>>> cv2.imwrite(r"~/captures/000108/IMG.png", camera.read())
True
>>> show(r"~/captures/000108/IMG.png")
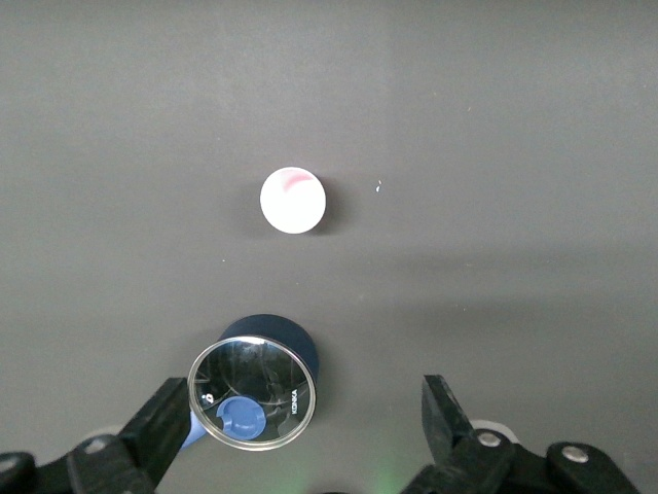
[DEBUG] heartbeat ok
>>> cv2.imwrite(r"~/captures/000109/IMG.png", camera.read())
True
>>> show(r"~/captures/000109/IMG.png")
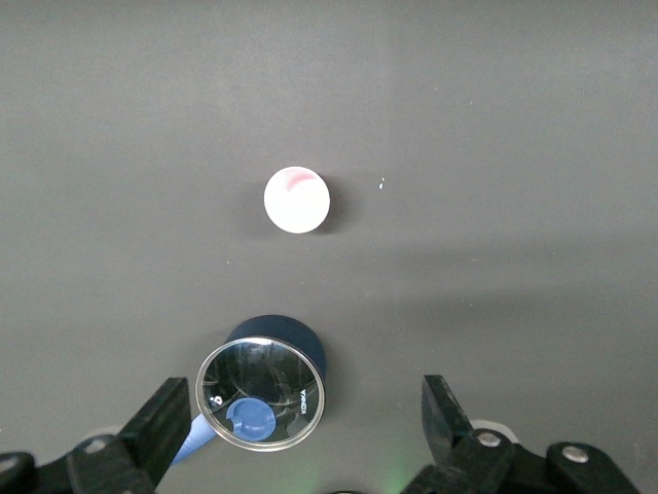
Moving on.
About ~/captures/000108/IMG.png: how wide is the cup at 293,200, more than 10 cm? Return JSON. {"value": false}
